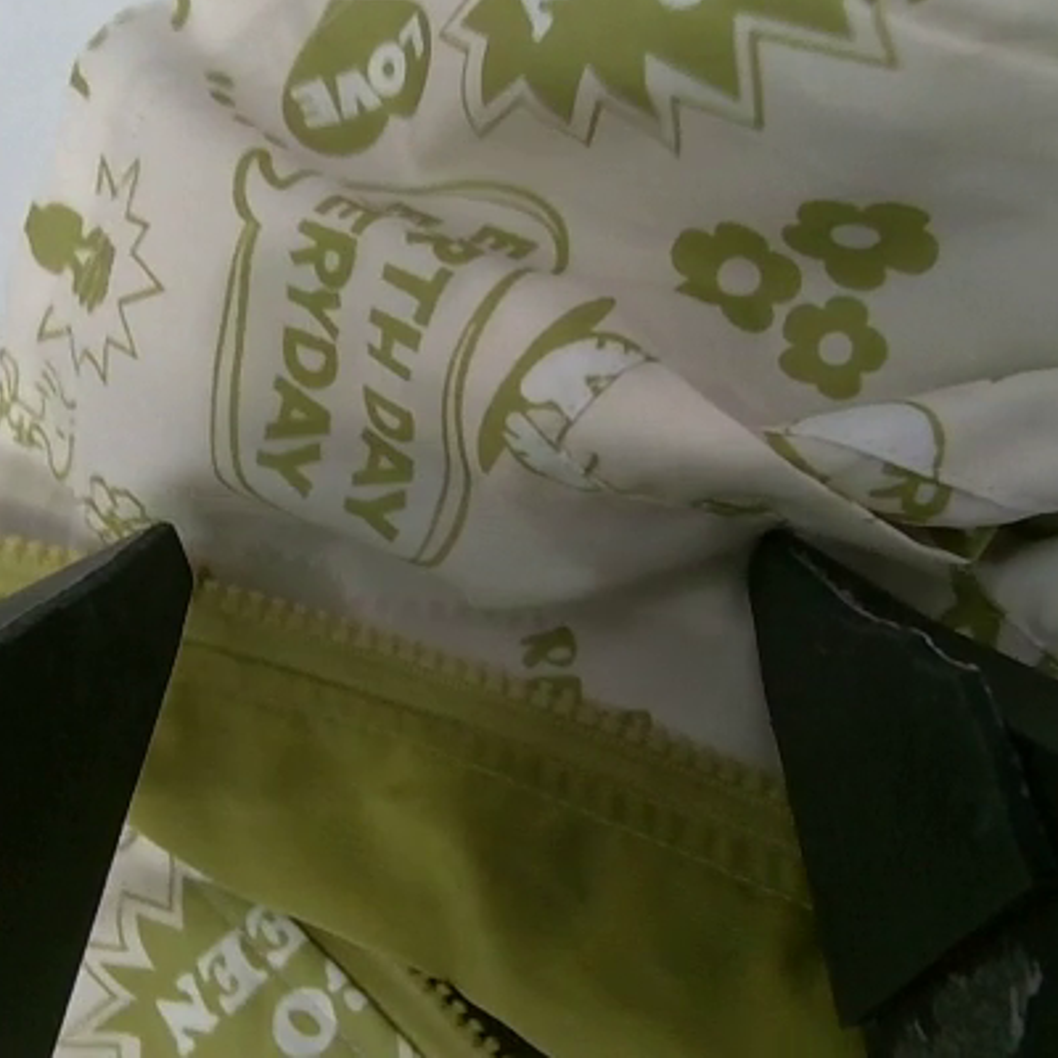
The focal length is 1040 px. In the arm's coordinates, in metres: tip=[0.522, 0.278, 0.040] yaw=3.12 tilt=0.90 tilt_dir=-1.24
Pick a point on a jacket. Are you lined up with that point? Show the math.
Jacket: pixel (776, 83)
Going straight down, the gripper lands at: (468, 553)
Error right in the image ~ 0.045 m
Error up in the image ~ 0.058 m
Image right, in the arm's axes = (cos(yaw), sin(yaw)) = (cos(3.12), sin(3.12)) = (-1.000, 0.022)
Image up, in the arm's axes = (-sin(yaw), cos(yaw)) = (-0.022, -1.000)
Move = error right * image right + error up * image up = 0.045 * (-1.000, 0.022) + 0.058 * (-0.022, -1.000) = (-0.046, -0.057) m
Goal = tip + move = (0.522, 0.278) + (-0.046, -0.057) = (0.476, 0.221) m
Length of the move = sqrt((-0.046)**2 + (-0.057)**2) = 0.073 m
Lined up (within 0.02 m)? 0.073 >= 0.02, so no
